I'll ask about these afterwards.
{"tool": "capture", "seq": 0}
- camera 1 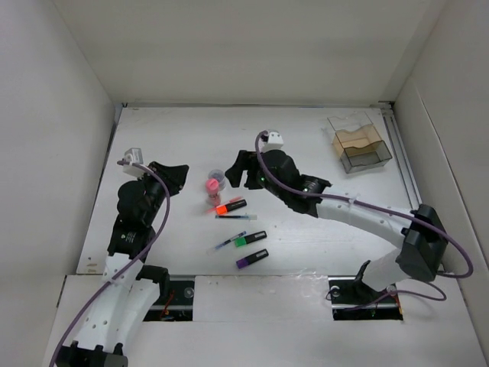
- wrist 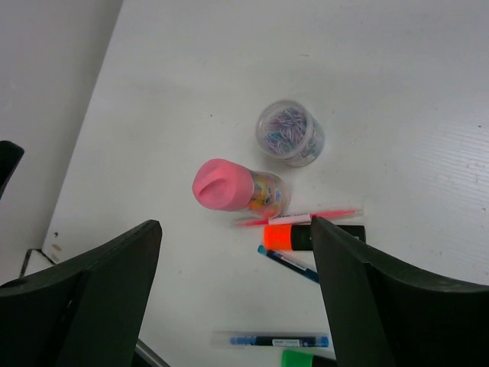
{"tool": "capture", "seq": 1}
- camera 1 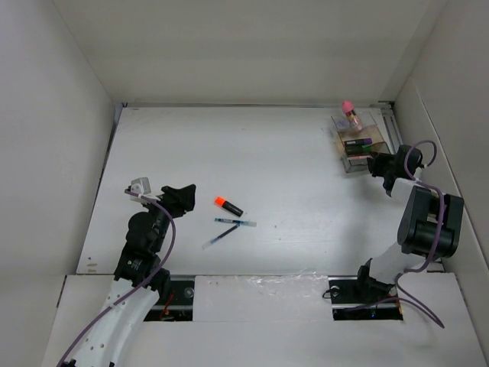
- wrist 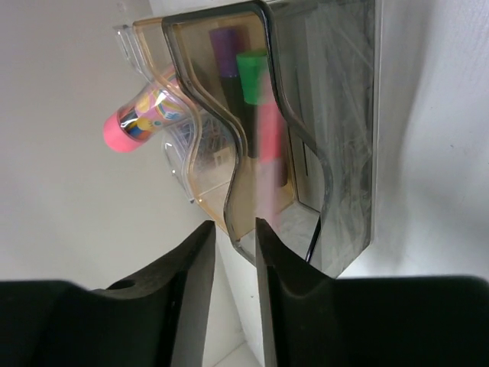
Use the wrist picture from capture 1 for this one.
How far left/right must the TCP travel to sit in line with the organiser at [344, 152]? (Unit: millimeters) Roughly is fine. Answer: right by 53
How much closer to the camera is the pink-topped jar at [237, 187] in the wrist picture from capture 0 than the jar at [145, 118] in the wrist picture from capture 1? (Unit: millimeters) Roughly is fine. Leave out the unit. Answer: 46
